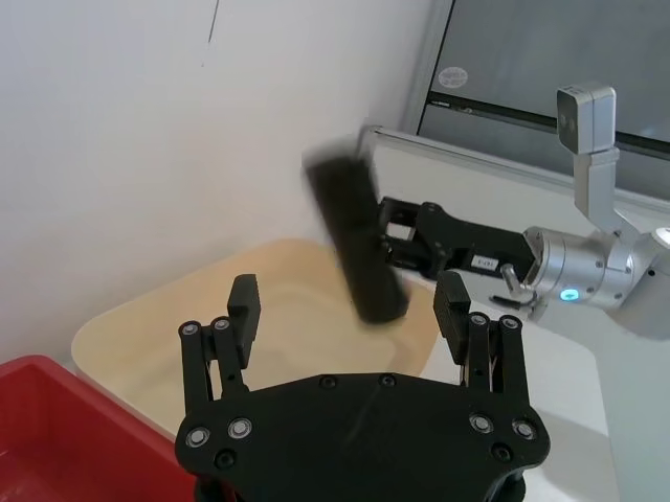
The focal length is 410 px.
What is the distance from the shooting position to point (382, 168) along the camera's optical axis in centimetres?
82.1

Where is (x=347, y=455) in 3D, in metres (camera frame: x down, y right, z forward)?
(0.047, 0.003, 0.094)

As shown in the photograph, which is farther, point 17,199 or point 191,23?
point 191,23

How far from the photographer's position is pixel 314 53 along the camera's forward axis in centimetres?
55.7

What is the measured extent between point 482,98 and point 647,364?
2.077 ft

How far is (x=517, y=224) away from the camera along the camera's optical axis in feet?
2.507

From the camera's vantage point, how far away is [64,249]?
35.3 centimetres

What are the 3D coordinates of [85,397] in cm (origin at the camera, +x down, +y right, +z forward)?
(10.0, -17.2, 28.2)

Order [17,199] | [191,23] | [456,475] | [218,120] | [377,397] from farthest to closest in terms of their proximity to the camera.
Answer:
[218,120] → [191,23] → [17,199] → [377,397] → [456,475]

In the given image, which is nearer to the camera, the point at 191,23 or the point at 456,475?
the point at 456,475

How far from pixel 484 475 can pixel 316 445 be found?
0.038 m

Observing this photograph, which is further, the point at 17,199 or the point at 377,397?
the point at 17,199

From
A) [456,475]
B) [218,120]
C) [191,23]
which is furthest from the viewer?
[218,120]

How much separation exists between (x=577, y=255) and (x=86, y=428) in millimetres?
383

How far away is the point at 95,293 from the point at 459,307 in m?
0.370

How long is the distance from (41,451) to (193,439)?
0.967 feet

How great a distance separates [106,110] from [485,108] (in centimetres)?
82.4

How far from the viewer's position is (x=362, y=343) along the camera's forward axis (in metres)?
0.567

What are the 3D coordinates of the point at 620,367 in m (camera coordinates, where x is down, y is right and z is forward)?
(0.218, 0.543, 0.774)

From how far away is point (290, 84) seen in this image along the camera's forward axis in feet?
1.770

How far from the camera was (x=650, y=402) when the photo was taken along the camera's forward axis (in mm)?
774

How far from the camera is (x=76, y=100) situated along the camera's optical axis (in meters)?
0.316

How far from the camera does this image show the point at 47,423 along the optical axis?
0.307 m
